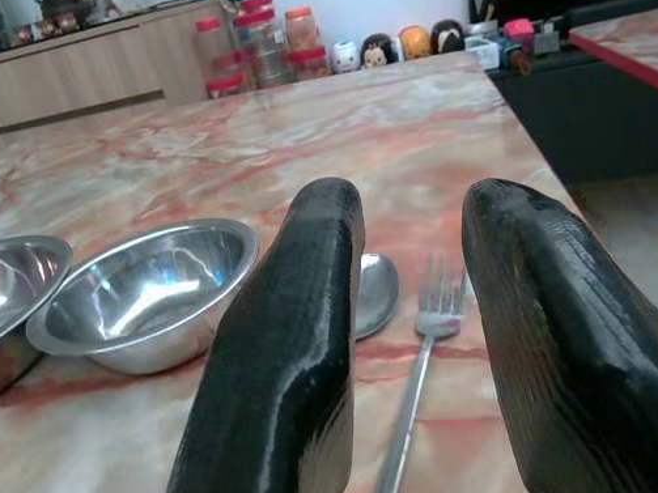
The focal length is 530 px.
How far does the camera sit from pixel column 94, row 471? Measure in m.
About 0.229 meters.
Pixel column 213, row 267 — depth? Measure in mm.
About 308 millimeters.
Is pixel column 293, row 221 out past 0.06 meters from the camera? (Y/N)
Y.
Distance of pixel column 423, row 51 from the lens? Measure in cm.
About 154.8 centimeters.
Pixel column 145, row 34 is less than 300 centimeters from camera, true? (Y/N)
Y.
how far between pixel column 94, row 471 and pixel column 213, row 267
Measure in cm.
About 12.0 centimeters.
